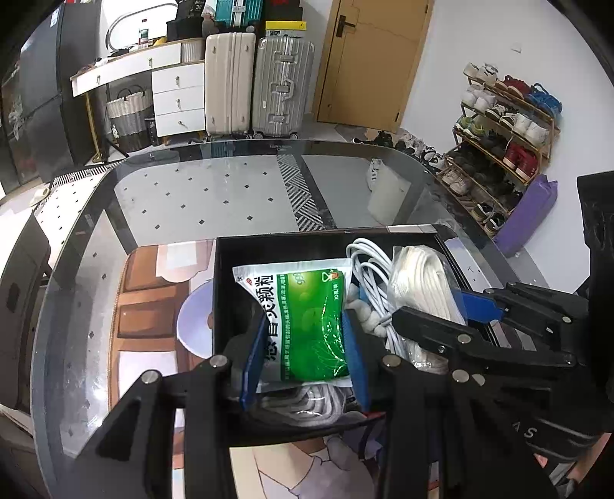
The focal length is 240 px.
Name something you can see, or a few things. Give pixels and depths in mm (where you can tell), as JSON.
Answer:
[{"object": "white cable", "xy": [368, 265]}, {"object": "glass table", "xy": [214, 192]}, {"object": "black box", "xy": [276, 242], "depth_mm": 150}, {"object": "rope bag", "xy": [418, 284]}, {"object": "printed mat", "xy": [149, 307], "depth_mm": 170}, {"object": "shoe rack", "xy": [507, 127]}]

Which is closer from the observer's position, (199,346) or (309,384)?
(309,384)

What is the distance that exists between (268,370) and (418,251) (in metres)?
0.11

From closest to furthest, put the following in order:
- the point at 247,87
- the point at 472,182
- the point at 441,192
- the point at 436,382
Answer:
the point at 436,382, the point at 441,192, the point at 247,87, the point at 472,182

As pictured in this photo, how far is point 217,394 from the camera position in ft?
0.20

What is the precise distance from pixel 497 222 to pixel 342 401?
1.51m

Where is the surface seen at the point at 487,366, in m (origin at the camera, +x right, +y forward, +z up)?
(0.075, 0.067, -0.046)

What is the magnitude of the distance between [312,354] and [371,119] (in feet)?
7.68

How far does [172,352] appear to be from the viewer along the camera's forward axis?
0.15 metres

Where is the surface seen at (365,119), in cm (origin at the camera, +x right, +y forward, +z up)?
(56.8, 191.2, 129.2)

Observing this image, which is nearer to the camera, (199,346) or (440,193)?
(199,346)

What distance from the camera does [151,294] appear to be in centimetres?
17.8

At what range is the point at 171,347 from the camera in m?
0.15

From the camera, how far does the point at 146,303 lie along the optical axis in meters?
0.17

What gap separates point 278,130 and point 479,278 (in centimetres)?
145.6

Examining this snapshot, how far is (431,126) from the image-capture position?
162.9 cm

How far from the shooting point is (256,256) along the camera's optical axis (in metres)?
0.15

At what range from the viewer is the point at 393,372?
69 mm
